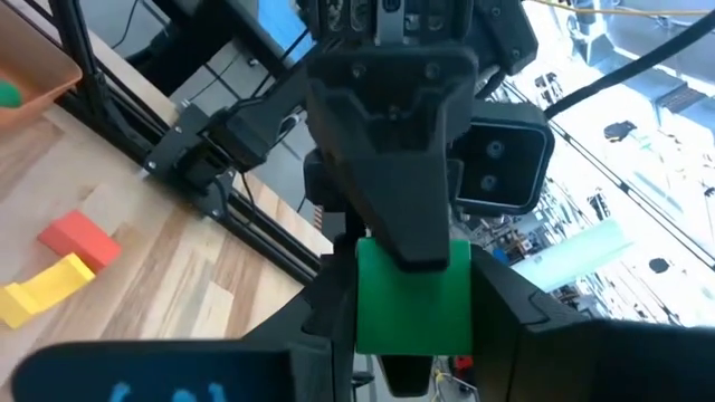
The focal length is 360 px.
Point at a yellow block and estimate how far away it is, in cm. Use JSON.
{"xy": [34, 296], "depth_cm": 29.0}
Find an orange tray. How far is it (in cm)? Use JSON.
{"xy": [38, 68], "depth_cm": 37.7}
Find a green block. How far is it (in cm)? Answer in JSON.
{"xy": [413, 305], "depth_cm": 8.7}
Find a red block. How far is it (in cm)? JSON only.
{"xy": [73, 235], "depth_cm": 33.7}
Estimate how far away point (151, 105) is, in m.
0.56
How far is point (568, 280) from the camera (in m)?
3.74
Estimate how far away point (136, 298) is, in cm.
38.9
